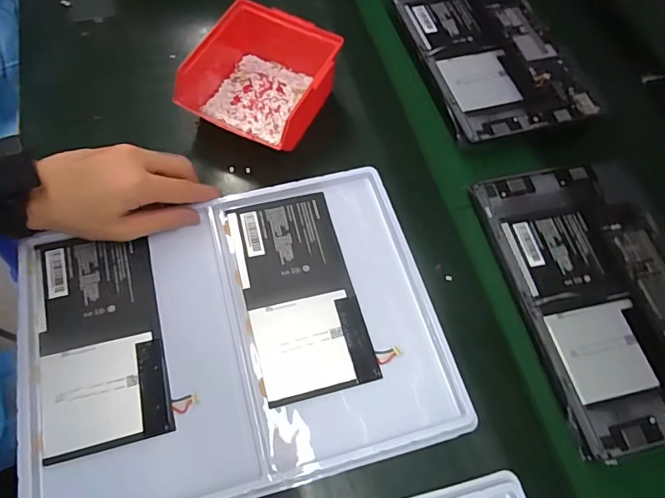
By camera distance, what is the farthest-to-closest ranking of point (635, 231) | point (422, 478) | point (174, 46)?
point (174, 46), point (635, 231), point (422, 478)

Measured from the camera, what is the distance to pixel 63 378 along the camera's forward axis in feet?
1.134

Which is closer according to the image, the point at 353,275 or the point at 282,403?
the point at 282,403

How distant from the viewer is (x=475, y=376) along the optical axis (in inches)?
15.59

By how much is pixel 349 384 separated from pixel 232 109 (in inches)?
11.81

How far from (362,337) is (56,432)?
238mm

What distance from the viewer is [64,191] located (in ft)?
1.119

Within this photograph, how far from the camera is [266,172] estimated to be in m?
0.458

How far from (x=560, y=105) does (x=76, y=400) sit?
529 millimetres

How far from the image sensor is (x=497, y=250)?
0.439 m

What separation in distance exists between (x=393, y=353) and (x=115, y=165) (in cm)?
26.2

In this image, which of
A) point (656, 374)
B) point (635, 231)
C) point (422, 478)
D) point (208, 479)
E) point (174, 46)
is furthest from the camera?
point (174, 46)

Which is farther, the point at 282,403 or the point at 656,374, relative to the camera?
the point at 656,374

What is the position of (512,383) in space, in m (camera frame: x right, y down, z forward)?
(0.145, 0.109, 0.391)

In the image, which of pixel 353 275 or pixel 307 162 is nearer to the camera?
pixel 353 275

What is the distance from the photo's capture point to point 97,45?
1.706 ft

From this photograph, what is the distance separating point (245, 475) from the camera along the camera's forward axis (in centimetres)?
32.9

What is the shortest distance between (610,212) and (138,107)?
1.599 feet

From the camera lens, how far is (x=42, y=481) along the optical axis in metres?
0.316

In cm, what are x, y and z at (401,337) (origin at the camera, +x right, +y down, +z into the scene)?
(5.6, 7.2, 38.6)

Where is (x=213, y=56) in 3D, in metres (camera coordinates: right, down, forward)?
(-0.126, -0.204, 0.489)

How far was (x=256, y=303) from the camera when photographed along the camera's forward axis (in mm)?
386
